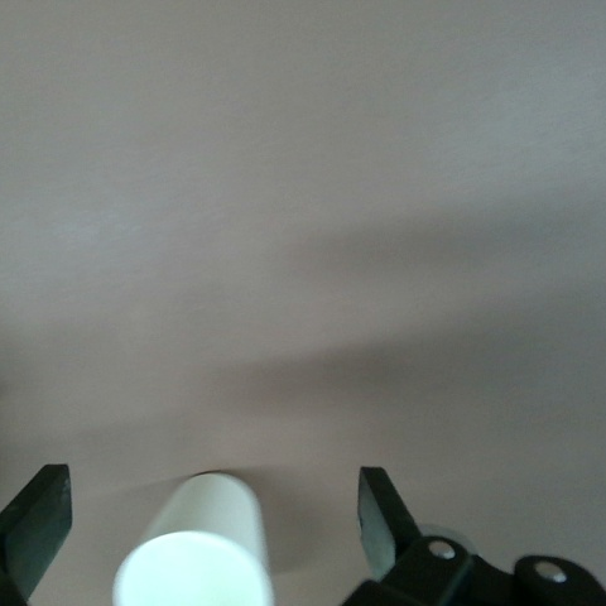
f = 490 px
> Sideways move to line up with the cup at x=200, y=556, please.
Left 1.2 cm.
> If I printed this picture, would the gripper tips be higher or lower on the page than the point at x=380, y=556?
Higher.
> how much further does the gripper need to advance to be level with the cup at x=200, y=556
6.9 cm.
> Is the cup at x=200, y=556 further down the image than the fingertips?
Yes.
